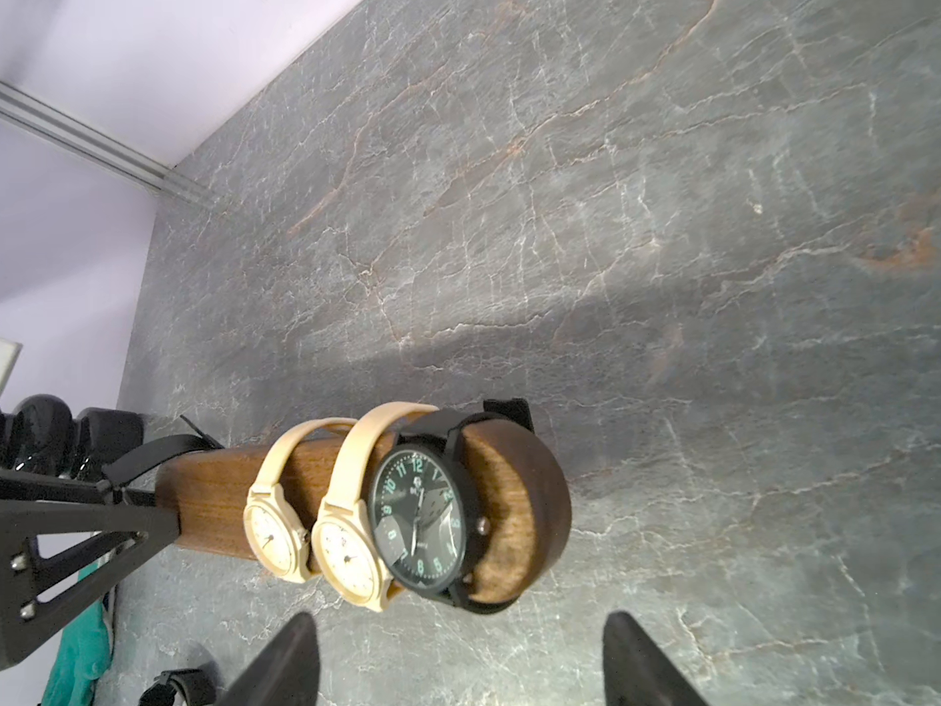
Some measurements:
How much up or down, in tool terms, separates the jaws' aim from the black watch at 424,501? -> 0.3 centimeters up
Is the tool tip left of the black watch at 424,501? Write 1 for yes and 0 for no. -> 0
Need depth of the chunky watch at 273,525 from the camera. -> 17.4 centimeters
